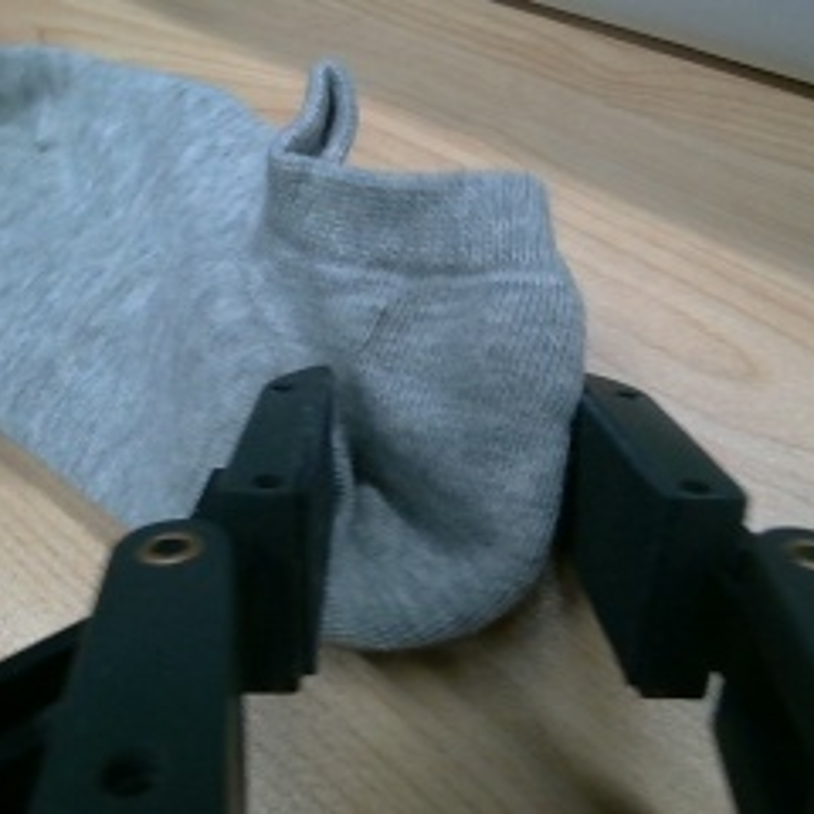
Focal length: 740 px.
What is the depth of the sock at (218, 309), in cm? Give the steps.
Actual size: about 7.4 cm
Endpoints: (104, 508), (348, 85)
Size in pixels = sqrt((348 - 104)^2 + (508 - 85)^2) = 488 px
Depth = focal length * actual size / size in pixels = 740 * 7.4 / 488 = 11.2 cm
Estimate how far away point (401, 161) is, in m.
0.153
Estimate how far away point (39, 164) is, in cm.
15.4
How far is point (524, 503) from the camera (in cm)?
8.4
